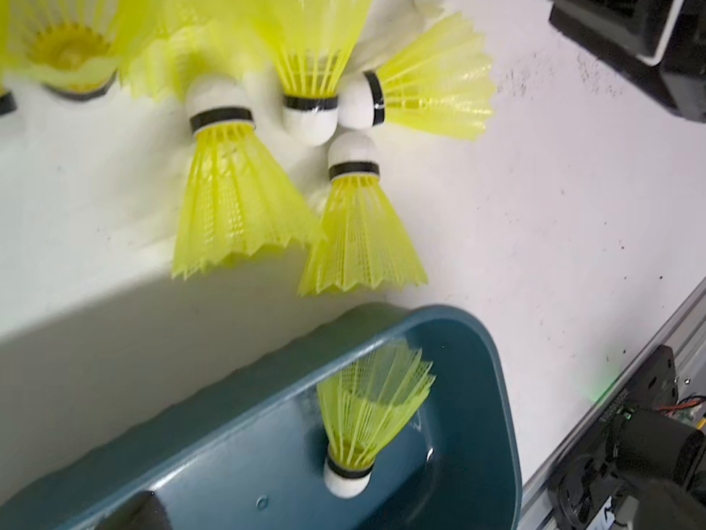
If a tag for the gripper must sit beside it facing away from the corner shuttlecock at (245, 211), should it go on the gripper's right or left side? Right
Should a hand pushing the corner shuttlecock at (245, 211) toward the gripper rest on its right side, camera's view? No
